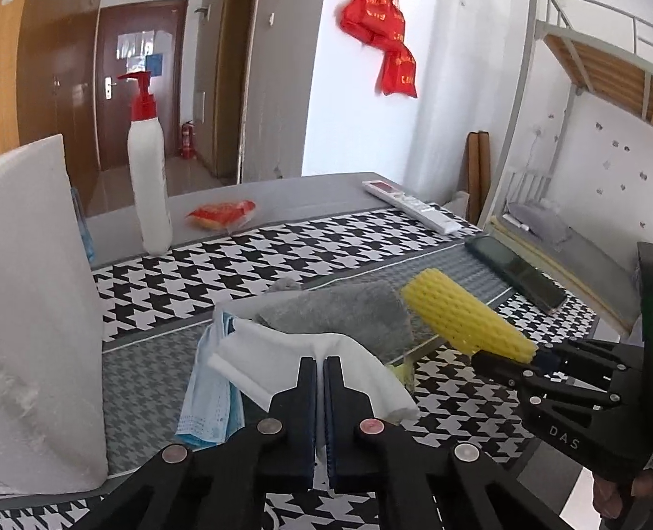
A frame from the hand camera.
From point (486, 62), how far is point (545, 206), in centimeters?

I get 113.0 cm.

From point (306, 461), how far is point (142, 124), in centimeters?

I get 31.0 cm.

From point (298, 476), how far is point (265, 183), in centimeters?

I get 50.6 cm.

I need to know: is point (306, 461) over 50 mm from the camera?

yes

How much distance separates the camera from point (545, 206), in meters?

1.618 m or so.

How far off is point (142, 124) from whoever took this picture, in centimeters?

23.7 cm.

